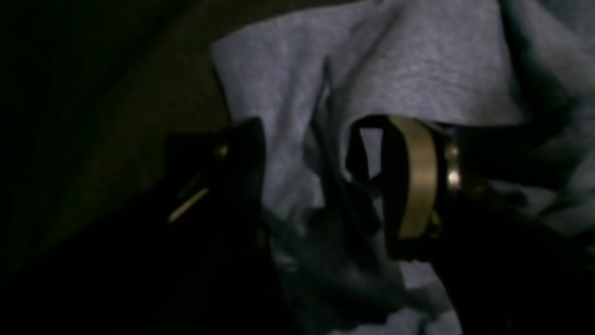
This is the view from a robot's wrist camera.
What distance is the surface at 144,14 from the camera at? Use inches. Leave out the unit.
7.0
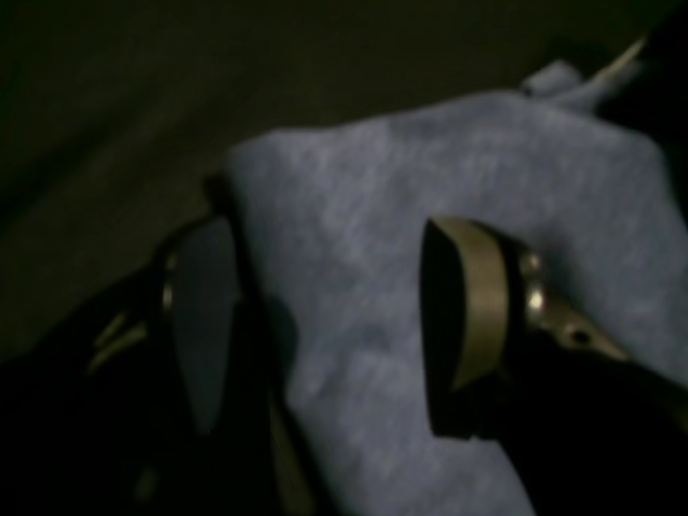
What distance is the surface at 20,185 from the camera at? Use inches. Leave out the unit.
7.4
